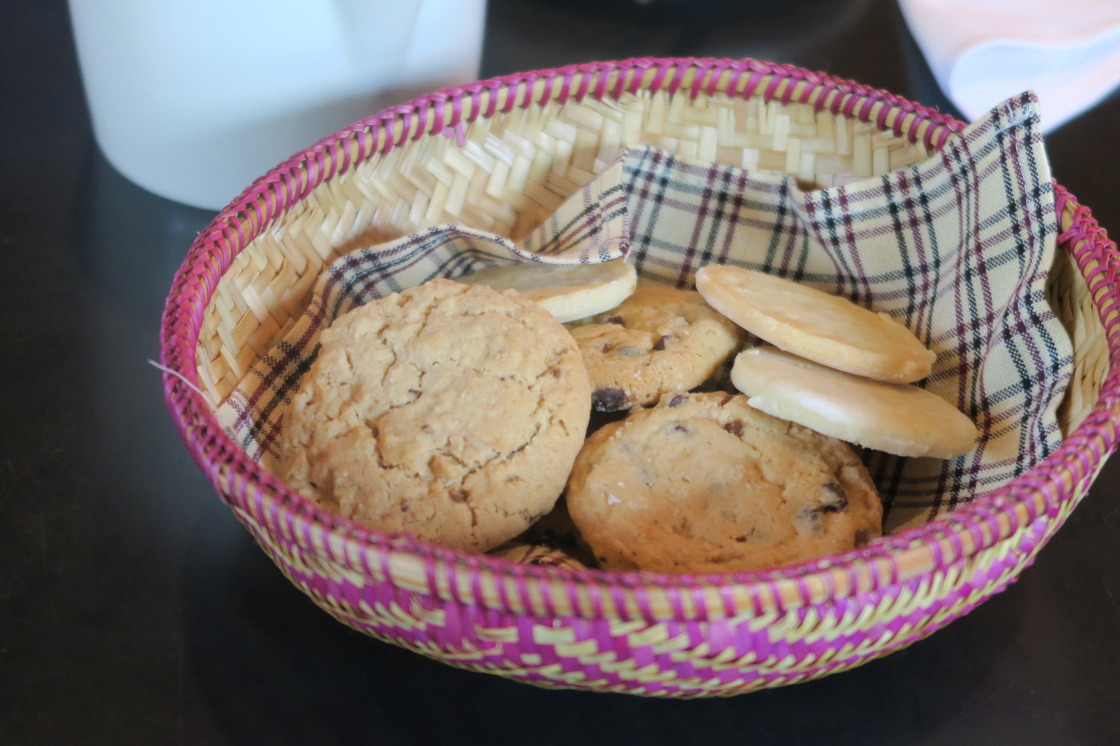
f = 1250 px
how far away is the spot at pixel (10,498) from the plaid cloth napkin seen at (823,241)
Tell me briefly. roughly 21.4 cm
how far away is the spot at pixel (1018,290) from the spot at pixel (253,38)
Tell me briefly. roughly 19.4 cm
Which of the spot at pixel (10,498) or the spot at pixel (571,127) is the shorter distance from the camera? Tell me briefly. Looks like the spot at pixel (10,498).
